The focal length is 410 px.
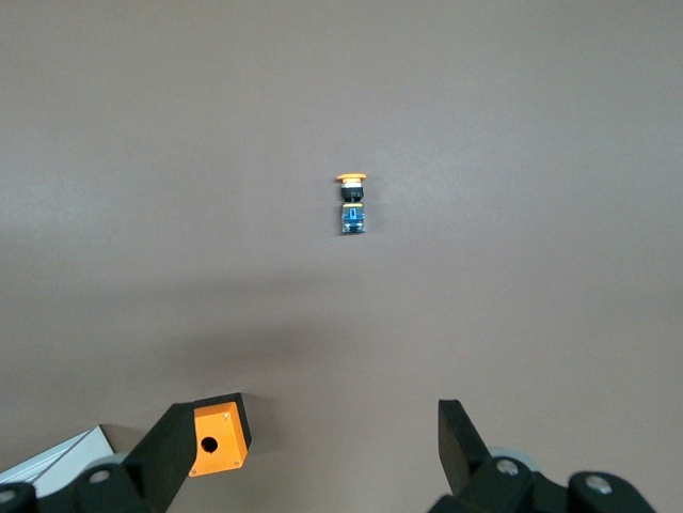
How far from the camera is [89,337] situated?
58.5 cm

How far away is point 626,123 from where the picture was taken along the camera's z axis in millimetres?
559

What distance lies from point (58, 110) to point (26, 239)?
184mm

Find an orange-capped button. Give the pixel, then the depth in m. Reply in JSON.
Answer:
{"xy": [351, 203], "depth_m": 0.536}

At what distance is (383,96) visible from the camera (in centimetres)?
55.5

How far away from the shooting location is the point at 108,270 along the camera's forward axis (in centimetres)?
57.6

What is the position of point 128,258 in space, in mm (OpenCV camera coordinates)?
(-302, 0, 575)

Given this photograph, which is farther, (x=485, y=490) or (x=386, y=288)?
(x=386, y=288)

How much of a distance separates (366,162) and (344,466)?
1.441ft

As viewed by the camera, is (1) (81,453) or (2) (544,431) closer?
(1) (81,453)

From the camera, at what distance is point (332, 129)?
22.00 inches

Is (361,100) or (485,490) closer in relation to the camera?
(485,490)

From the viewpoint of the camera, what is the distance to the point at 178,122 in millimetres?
558

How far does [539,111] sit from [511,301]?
0.864 ft

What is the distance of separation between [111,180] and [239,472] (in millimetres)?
457

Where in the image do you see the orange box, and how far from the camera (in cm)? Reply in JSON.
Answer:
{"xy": [219, 435], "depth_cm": 53.5}

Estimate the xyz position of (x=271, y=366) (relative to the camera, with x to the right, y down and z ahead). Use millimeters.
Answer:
(-104, 154, 590)

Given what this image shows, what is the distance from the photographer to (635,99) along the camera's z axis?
1.823 ft

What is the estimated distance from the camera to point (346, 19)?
0.545 m
